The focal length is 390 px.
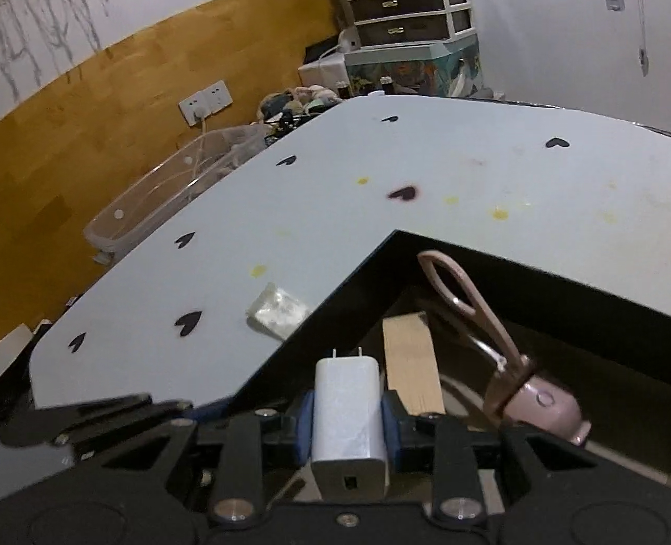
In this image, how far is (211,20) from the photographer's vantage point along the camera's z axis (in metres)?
0.992

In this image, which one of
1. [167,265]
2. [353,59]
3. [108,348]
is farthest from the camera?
[353,59]

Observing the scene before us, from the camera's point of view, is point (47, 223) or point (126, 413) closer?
point (126, 413)

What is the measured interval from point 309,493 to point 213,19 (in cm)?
129.1

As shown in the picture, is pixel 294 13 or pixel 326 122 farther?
pixel 294 13

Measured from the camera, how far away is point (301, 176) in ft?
1.594

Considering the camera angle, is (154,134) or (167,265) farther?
(154,134)

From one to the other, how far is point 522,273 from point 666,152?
0.358 meters

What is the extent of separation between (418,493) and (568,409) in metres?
0.084

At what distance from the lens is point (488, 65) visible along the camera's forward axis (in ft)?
3.644

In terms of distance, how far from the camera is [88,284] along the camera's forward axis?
97.2 centimetres

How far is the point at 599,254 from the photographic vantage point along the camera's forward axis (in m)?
0.247

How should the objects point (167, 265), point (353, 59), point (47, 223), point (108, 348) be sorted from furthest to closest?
point (353, 59) → point (47, 223) → point (167, 265) → point (108, 348)

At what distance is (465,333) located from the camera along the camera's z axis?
7.97 inches

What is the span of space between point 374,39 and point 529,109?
83.0 cm

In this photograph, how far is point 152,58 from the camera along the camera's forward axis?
914mm

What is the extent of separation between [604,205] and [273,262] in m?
0.312

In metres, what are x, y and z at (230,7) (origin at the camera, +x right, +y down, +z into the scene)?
(-0.348, -0.875, 1.018)

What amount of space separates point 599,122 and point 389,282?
409mm

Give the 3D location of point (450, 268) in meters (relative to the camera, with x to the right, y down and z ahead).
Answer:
(0.054, -0.002, 0.178)

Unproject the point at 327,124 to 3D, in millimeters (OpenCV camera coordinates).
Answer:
(-15, -248, 613)

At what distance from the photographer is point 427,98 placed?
58.6cm

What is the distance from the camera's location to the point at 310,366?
0.645 ft
